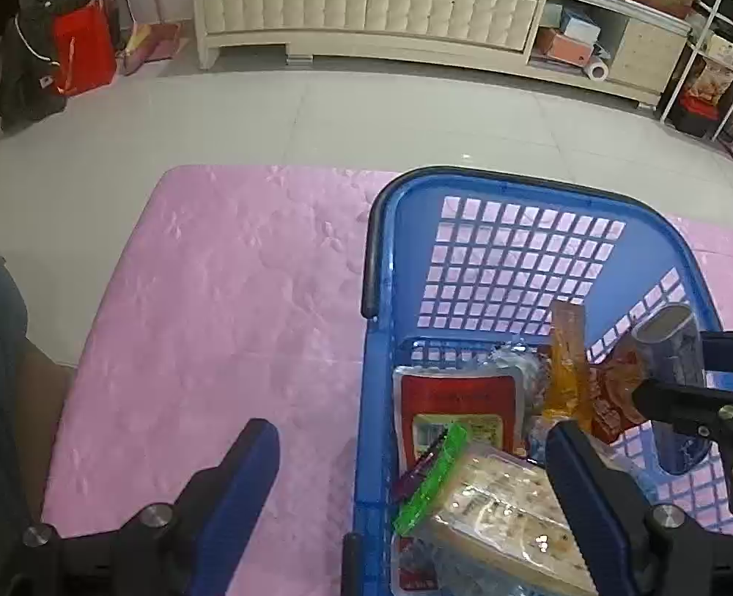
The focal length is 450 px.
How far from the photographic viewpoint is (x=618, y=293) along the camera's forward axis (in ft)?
0.812

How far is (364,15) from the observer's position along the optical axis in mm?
1211

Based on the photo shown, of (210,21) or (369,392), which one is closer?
(369,392)

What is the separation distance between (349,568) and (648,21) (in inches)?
66.41

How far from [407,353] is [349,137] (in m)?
0.957

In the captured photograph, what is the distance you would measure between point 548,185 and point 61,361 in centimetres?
90.2

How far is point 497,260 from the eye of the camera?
256 mm

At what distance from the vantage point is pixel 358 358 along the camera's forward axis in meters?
0.297

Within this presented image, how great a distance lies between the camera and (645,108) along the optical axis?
4.593ft

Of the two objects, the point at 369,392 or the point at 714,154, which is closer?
the point at 369,392

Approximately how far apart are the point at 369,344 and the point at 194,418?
0.163m

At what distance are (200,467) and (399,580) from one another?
0.135 meters

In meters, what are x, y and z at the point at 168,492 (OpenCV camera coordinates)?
(-0.124, 0.116, 0.237)

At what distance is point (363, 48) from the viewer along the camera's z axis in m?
1.298

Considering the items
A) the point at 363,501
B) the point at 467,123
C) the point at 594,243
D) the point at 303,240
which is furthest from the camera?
the point at 467,123

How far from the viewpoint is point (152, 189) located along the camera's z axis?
1.015 metres

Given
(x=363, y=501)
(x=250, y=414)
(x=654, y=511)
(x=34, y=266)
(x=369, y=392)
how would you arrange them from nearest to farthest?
1. (x=654, y=511)
2. (x=363, y=501)
3. (x=369, y=392)
4. (x=250, y=414)
5. (x=34, y=266)

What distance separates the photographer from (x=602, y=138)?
48.47 inches

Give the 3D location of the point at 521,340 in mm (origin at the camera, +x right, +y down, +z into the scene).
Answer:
(110, 30, 306)

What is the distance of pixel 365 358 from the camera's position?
0.161 meters

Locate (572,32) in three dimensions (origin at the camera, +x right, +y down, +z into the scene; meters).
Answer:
(0.665, -0.899, 1.195)

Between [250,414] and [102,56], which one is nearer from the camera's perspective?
[250,414]

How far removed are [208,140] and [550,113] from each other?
1.045 meters
